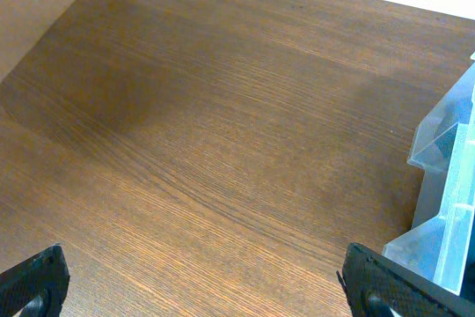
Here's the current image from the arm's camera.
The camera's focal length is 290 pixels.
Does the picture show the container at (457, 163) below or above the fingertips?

above

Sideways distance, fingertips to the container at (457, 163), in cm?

17.8 cm to the right

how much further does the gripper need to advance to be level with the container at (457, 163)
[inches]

~4.3 in

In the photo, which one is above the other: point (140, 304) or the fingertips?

the fingertips

